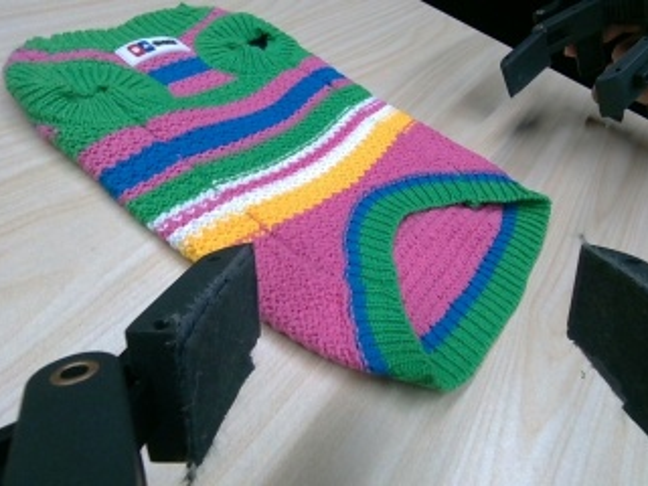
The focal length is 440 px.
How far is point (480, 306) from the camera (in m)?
0.193
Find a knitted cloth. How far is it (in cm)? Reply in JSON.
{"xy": [246, 150], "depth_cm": 21.1}
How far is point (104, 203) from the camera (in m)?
0.179
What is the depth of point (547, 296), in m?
0.213
